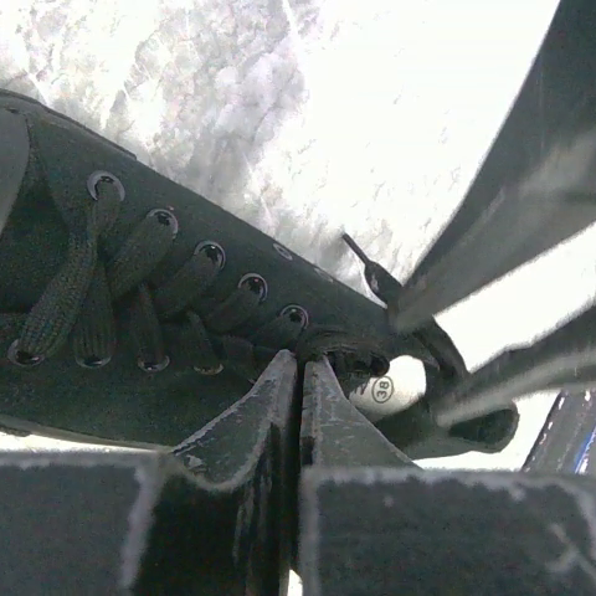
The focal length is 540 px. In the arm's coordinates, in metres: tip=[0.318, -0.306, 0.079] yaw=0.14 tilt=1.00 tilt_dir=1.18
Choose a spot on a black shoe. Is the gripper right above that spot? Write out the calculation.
Black shoe: at (40, 294)
Spot straight below the gripper: (190, 333)
Error right in the picture ≈ -0.060 m
Error up in the picture ≈ 0.019 m
Picture right, in the arm's axes = (cos(yaw), sin(yaw)) = (cos(0.14), sin(0.14)) = (0.990, 0.140)
Picture up, in the arm's axes = (-sin(yaw), cos(yaw)) = (-0.140, 0.990)
Move = error right · picture right + error up · picture up = -0.060 · (0.990, 0.140) + 0.019 · (-0.140, 0.990) = (-0.062, 0.010) m
Target = tip + move = (0.318, -0.306) + (-0.062, 0.010) = (0.256, -0.296) m
Distance to move = √((-0.062)² + 0.010²) = 0.063 m
Lined up (within 0.02 m)? 0.063 ≥ 0.02, so no
